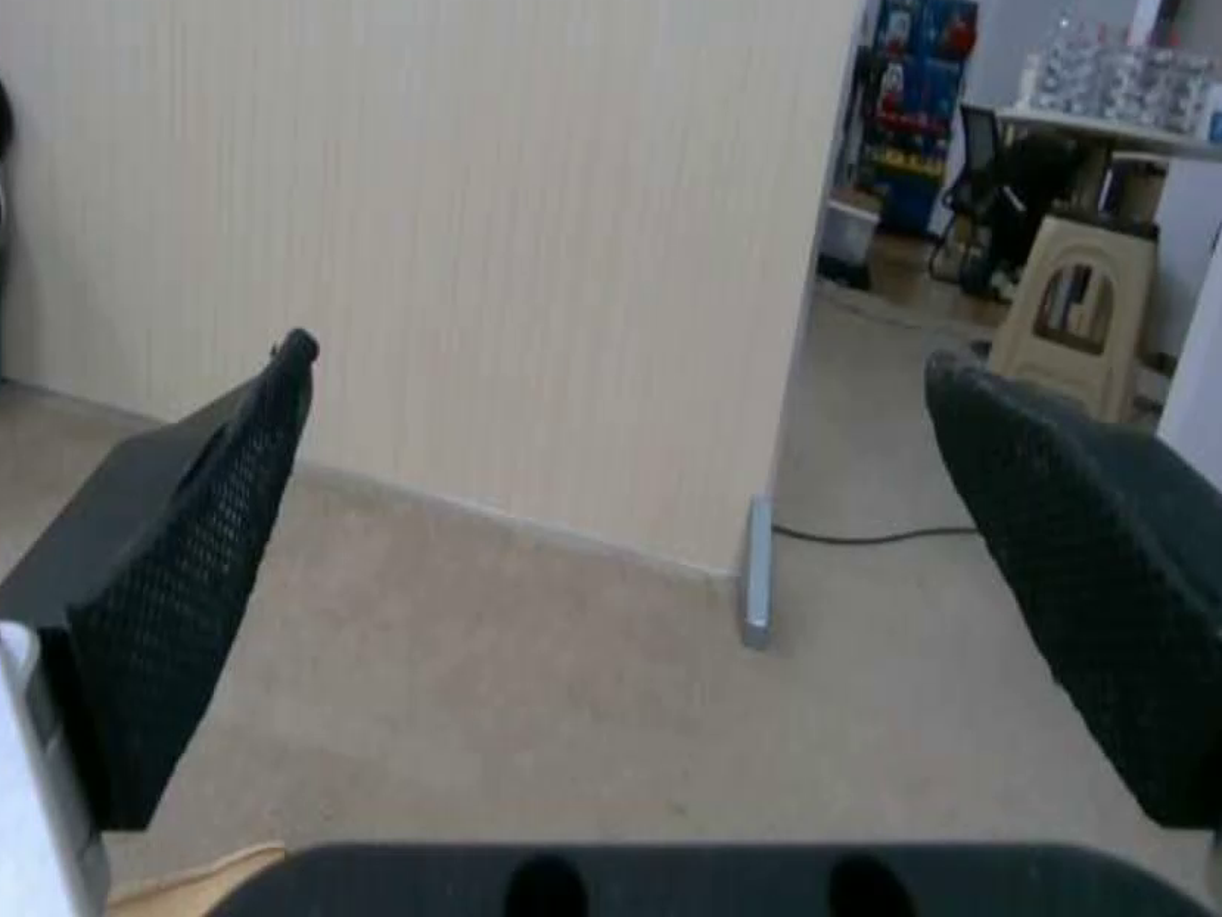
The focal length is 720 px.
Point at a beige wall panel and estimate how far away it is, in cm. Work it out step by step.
Position in the image: (478, 154)
Edge pixels: (18, 213), (815, 213)
Apparent size = 815 − 18 = 797 px
Actual size ≈ 118.6 cm
Distance from the camera = focal length × actual size ÷ apparent size = 720 × 118.6 ÷ 797 = 107.1 cm
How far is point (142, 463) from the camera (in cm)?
8.6
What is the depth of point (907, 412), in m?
1.98
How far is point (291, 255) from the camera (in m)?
1.06
